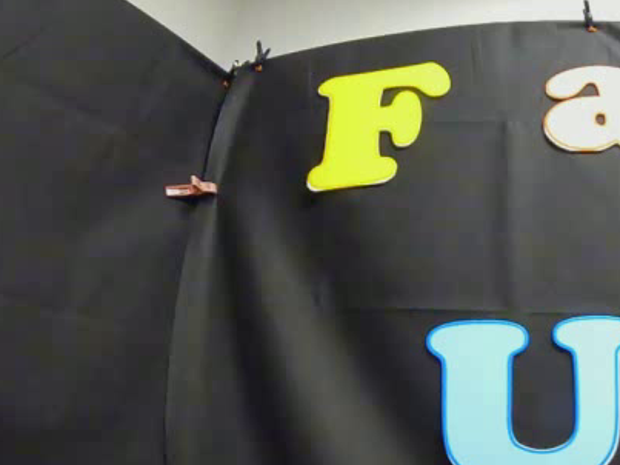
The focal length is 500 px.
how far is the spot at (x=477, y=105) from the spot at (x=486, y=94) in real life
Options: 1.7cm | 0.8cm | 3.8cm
3.8cm
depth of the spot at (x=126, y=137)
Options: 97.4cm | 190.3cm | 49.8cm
97.4cm
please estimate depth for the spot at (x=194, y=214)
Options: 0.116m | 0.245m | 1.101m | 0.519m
1.101m
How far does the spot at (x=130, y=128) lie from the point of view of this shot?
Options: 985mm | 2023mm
985mm
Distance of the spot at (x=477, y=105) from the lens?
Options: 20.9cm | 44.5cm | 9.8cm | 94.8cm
94.8cm
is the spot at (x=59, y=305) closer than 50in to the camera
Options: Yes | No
Yes
